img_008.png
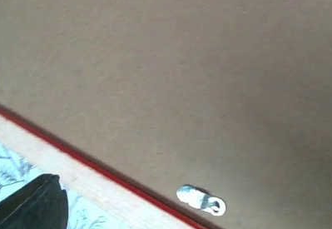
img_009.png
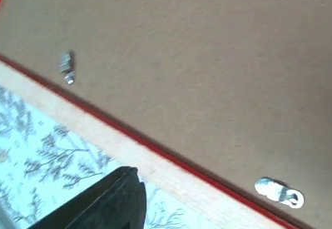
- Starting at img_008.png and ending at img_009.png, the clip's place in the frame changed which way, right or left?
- Right
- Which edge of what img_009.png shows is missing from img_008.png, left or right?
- Left
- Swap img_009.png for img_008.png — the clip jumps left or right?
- Left
